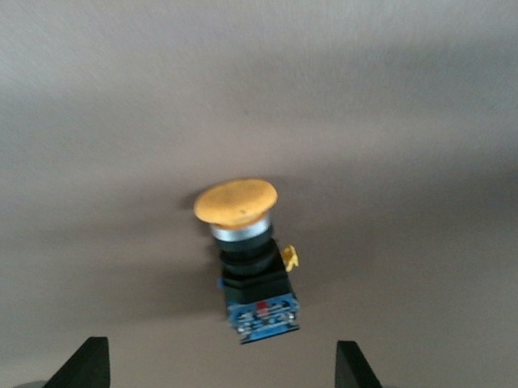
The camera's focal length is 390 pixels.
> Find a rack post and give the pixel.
Rack post not found
